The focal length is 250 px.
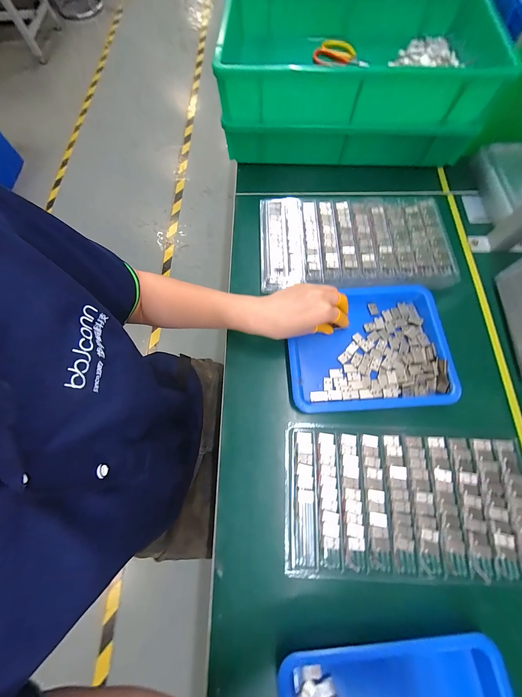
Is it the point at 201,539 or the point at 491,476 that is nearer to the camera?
the point at 491,476

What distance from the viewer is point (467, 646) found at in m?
0.246

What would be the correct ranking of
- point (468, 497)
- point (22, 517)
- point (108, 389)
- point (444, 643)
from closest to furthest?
point (22, 517) → point (108, 389) → point (444, 643) → point (468, 497)

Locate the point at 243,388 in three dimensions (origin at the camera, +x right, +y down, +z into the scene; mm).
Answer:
(-25, 56, 358)

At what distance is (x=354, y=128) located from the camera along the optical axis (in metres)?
0.416

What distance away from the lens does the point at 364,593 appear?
0.278 metres

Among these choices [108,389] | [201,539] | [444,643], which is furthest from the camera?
[201,539]

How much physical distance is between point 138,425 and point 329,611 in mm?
286

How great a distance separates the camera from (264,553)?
0.973 ft

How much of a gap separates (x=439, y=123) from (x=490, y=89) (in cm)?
6.2

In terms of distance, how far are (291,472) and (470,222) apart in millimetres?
516

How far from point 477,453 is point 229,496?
31.5 cm

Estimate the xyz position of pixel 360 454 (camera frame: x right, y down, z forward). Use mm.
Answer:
(126, 134, 318)

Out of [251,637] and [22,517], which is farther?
[251,637]

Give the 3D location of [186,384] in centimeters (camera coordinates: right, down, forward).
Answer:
(-12.8, 6.1, 43.4)

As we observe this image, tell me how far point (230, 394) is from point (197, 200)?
1.526 m

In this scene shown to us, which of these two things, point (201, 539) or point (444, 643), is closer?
point (444, 643)

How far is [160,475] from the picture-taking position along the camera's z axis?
0.948 feet

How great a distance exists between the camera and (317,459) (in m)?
0.319

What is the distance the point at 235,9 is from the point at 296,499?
0.903 meters

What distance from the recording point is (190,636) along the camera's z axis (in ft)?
2.577

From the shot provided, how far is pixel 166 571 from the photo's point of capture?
0.948m

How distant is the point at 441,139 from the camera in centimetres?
42.4
